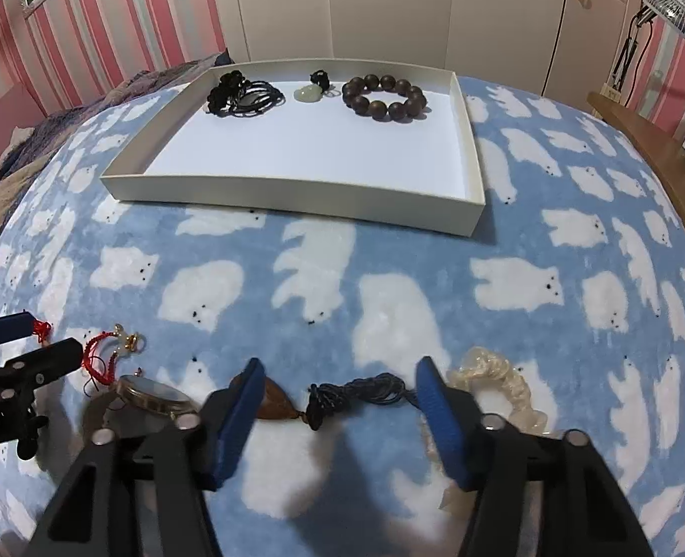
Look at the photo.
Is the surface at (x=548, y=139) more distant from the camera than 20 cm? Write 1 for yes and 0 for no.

1

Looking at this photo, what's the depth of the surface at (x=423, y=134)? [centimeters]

26.8

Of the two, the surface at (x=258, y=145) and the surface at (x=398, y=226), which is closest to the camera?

surface at (x=398, y=226)

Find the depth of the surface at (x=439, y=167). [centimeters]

24.2

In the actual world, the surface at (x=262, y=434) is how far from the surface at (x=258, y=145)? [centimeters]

24.5

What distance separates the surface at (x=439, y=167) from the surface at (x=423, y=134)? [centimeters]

5.1

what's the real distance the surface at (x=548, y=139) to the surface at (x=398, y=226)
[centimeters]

24.4

